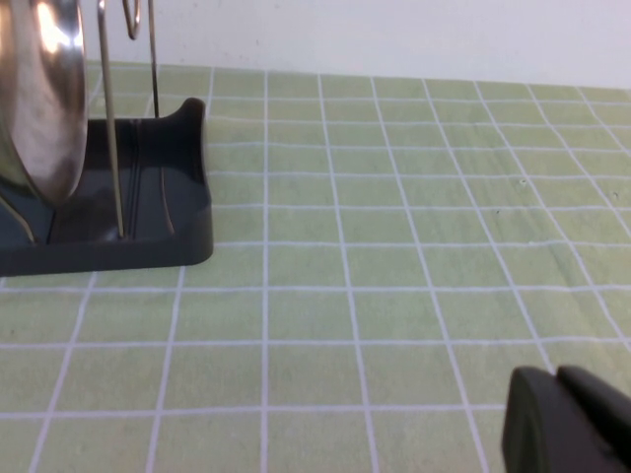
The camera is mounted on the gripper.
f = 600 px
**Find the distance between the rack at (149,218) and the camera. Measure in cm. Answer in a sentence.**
The distance between the lens and the rack at (149,218) is 39.3 cm.

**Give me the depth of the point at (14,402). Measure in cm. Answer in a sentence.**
In this image, the depth of the point at (14,402) is roughly 29.0 cm.

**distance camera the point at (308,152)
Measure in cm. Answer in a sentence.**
Looking through the camera, the point at (308,152) is about 47.4 cm away.

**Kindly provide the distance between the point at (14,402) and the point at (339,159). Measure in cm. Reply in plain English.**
Straight-line distance, the point at (14,402) to the point at (339,159): 28.4 cm.

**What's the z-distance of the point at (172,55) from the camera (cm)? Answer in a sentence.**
Seen from the camera, the point at (172,55) lies at a depth of 56.2 cm.

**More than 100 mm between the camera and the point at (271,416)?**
yes

